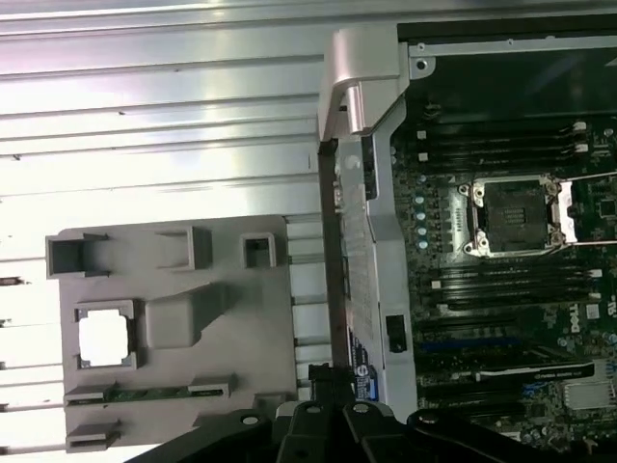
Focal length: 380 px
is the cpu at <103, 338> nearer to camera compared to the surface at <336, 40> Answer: No.
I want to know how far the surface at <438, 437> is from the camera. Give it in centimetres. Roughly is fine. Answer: Approx. 10 cm.
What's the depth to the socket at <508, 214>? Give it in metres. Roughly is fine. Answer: Approx. 0.36 m.
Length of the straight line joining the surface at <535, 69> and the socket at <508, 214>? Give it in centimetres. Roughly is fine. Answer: Approx. 15 cm.
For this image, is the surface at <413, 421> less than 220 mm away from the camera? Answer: Yes.
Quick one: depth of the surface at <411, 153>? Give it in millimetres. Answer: Approx. 356 mm.
